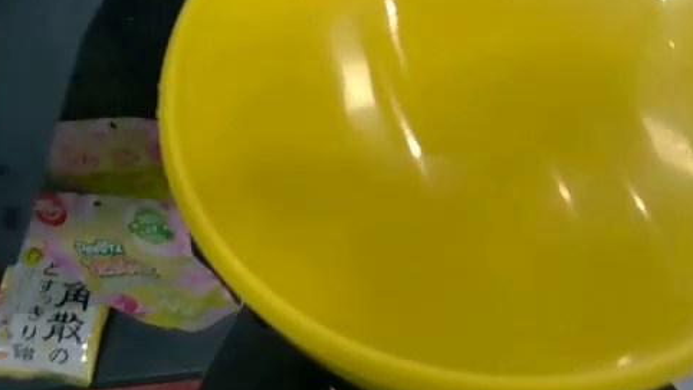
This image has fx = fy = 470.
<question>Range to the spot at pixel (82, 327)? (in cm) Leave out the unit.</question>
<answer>54.3</answer>
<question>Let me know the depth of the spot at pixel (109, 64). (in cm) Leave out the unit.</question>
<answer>42.7</answer>
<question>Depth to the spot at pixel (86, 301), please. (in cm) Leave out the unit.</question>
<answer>55.3</answer>
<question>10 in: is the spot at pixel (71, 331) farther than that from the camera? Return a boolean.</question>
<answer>True</answer>
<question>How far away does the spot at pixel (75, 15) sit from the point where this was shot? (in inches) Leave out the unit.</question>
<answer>8.7</answer>
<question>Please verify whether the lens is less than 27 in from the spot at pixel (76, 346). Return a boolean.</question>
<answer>True</answer>
